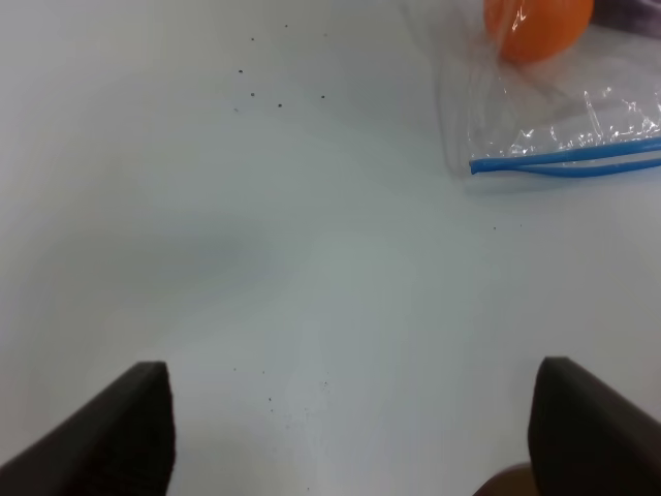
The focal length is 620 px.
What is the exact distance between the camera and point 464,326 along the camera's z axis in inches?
15.26

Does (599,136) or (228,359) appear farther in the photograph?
(599,136)

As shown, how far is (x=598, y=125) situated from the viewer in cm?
48.9

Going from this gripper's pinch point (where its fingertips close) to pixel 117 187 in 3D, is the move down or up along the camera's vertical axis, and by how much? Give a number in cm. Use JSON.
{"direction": "up", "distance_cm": 7.6}

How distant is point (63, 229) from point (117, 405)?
0.364 meters

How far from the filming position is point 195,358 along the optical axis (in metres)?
0.375

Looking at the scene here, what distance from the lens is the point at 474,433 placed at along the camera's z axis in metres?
0.349

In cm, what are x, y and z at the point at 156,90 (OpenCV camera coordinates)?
(-14.3, -12.8, 50.1)

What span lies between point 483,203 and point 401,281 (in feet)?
0.305

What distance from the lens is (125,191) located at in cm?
44.9

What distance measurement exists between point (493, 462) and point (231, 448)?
0.466 ft

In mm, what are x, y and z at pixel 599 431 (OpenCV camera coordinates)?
(40, 27, 95)

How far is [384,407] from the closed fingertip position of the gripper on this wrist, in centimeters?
24.2

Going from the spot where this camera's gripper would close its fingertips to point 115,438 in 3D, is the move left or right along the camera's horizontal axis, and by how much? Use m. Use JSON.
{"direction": "left", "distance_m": 0.037}

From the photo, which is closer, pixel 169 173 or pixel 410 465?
pixel 410 465

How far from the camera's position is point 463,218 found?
44.0cm

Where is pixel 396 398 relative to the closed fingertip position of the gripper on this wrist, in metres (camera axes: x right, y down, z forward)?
(0.031, 0.054, 0.236)

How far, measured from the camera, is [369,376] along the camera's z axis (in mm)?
368

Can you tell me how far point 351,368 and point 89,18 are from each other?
39.5 centimetres

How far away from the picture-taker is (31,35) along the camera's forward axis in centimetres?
53.6

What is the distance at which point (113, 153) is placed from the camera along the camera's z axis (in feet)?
1.530

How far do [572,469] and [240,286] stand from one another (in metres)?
0.318

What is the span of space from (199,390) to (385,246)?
15.3 cm

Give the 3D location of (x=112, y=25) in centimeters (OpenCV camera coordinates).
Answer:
(-19.3, -19.5, 54.4)
